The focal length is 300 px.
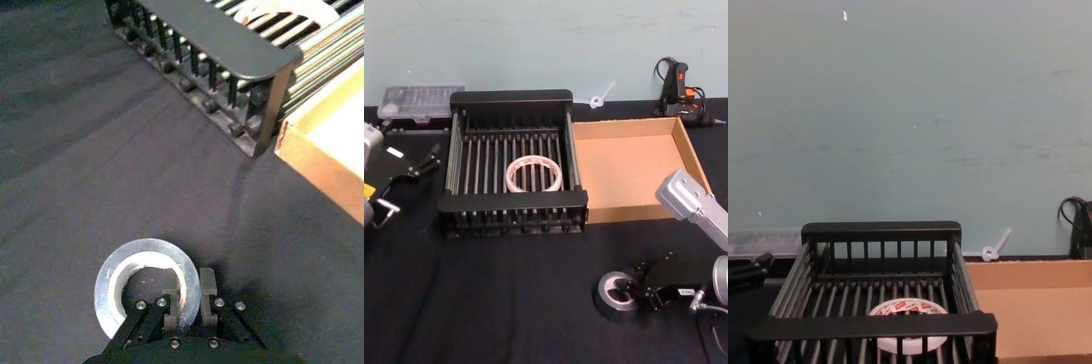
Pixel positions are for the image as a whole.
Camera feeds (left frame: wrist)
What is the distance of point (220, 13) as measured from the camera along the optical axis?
0.176 metres

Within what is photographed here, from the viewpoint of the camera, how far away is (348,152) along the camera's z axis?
0.218m

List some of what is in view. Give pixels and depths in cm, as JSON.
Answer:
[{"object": "silver tape", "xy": [132, 268], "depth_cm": 18.5}]

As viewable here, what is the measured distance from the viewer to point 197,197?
0.216m

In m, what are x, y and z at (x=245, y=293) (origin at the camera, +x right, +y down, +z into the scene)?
(0.039, 0.068, 0.181)

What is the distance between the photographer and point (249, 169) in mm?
222

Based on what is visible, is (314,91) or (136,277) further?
(314,91)

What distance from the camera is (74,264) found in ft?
0.661

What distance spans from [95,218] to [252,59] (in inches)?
5.82

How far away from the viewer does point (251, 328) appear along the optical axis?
0.465ft

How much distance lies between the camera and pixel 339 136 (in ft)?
0.739

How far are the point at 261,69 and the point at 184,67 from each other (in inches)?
4.47

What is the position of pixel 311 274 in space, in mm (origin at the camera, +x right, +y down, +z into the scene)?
(79, 57, 182)

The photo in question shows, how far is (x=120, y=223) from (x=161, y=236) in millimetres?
32

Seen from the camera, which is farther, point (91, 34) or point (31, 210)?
point (91, 34)

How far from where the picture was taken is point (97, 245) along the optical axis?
0.677ft

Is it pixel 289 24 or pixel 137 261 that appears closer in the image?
pixel 137 261

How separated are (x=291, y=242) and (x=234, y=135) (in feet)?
0.292
